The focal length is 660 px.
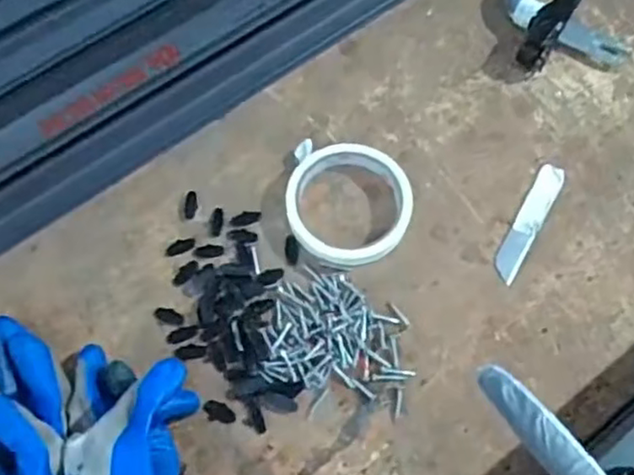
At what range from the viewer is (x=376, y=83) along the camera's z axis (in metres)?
0.549

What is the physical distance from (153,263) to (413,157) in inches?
8.61

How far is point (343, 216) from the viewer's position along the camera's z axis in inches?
20.07

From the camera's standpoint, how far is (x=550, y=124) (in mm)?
539

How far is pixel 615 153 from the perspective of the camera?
0.530 m

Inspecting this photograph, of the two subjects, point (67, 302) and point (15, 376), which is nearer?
point (15, 376)

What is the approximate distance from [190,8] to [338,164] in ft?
0.615

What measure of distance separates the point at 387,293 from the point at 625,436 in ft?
0.591

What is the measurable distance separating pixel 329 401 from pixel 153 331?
136 mm

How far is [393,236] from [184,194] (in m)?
0.164

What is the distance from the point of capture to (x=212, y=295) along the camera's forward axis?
0.483 meters

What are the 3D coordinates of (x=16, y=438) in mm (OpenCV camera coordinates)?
(-177, 119, 387)

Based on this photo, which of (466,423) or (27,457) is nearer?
(27,457)

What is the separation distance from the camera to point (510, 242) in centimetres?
50.4

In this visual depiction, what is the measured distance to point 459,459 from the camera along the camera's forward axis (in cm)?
45.3

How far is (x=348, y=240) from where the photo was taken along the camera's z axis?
1.650ft

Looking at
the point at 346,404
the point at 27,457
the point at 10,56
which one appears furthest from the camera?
the point at 10,56

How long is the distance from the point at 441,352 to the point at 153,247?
227mm

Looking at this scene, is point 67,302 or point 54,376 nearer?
point 54,376

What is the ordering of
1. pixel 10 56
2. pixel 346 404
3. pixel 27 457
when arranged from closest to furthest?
pixel 27 457 < pixel 346 404 < pixel 10 56

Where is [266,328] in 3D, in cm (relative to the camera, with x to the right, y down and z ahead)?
(-3.6, 6.6, 47.4)

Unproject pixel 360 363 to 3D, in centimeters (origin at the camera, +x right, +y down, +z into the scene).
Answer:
(3.1, 9.0, 46.7)

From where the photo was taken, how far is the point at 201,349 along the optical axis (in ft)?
1.540
